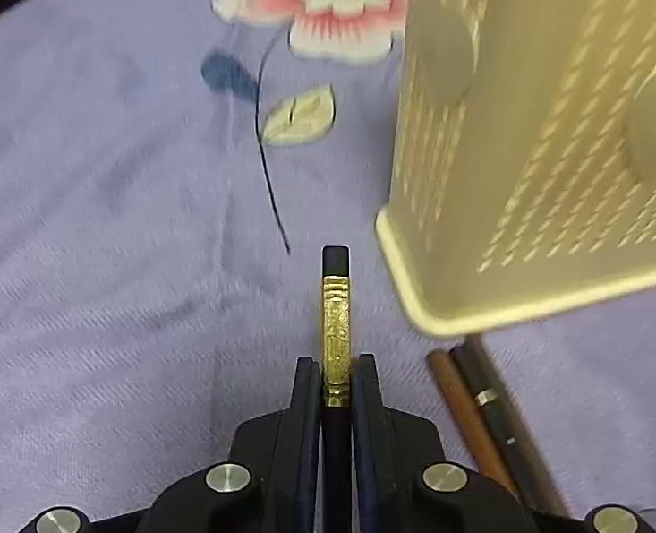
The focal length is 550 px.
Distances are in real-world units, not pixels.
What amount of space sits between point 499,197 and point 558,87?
39 millimetres

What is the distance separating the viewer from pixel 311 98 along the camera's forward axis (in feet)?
0.892

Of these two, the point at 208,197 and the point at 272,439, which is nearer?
the point at 272,439

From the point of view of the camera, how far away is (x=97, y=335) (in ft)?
0.608

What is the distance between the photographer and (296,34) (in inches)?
12.19

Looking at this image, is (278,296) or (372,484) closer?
(372,484)

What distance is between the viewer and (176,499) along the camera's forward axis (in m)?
0.075

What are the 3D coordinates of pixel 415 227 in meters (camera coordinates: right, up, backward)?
(0.030, 0.014, -0.189)

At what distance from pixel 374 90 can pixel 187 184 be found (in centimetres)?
11.4

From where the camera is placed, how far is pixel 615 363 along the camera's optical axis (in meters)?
0.189

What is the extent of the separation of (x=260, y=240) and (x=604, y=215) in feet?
0.419

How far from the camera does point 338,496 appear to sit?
4.44 inches

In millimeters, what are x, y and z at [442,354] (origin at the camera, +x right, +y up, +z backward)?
(39, -30, -184)

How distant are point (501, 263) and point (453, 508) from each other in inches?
4.44

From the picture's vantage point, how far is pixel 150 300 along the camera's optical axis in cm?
19.5

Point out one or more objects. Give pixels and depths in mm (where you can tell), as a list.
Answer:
- purple flowered cloth (49, 188): 227 mm
- gold band (336, 322)
- utensil holder (595, 134): 128 mm

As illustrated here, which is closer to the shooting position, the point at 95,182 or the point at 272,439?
the point at 272,439

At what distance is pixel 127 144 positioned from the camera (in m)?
0.245
